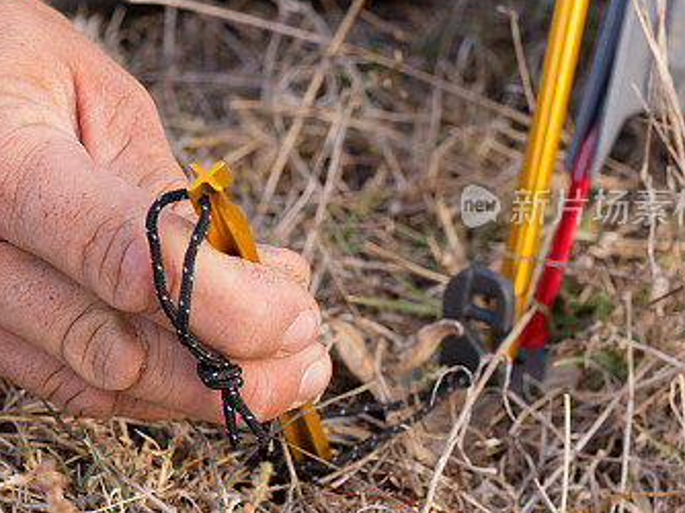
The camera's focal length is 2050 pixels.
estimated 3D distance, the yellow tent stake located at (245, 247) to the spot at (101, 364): 4.5 cm
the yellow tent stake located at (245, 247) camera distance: 50.1 cm
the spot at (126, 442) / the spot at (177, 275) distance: 8.7 cm
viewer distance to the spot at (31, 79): 51.6 cm
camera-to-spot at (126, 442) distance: 55.3 cm
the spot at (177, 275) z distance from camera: 48.2 cm
